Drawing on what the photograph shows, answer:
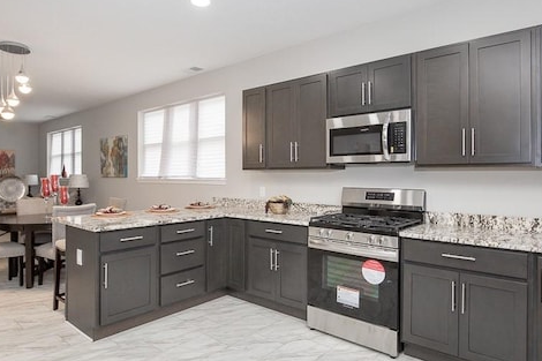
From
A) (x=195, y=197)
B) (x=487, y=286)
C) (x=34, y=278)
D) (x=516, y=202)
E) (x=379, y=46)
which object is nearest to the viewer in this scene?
(x=487, y=286)

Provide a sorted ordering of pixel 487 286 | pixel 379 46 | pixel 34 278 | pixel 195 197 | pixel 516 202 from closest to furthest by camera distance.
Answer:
1. pixel 487 286
2. pixel 516 202
3. pixel 379 46
4. pixel 34 278
5. pixel 195 197

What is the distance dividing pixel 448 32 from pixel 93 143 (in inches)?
264

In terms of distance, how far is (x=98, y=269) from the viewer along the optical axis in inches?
114

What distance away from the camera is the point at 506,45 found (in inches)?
98.7

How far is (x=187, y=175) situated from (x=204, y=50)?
6.66ft

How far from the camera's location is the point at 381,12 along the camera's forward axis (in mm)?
3235

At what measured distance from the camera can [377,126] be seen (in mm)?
3093

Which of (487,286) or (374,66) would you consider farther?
(374,66)

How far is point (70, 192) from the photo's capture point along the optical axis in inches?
302

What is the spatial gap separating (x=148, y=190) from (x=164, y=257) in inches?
120

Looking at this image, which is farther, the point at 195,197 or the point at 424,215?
the point at 195,197

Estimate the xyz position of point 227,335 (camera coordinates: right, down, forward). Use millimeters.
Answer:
(-358, 1267, 3092)

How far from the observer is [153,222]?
3.27 meters

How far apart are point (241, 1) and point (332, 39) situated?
115 centimetres

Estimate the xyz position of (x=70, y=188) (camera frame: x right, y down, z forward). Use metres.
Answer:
(-4.01, 0.16, 7.44)

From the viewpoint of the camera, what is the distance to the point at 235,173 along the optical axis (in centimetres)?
478

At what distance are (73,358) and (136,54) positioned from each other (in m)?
3.22

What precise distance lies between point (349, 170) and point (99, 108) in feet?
18.8

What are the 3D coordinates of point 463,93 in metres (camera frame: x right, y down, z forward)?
(1.36, -0.62, 2.68)

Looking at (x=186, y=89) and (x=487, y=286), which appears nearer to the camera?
(x=487, y=286)

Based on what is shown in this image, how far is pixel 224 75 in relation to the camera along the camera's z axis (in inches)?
192

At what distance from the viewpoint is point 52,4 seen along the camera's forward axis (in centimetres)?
300
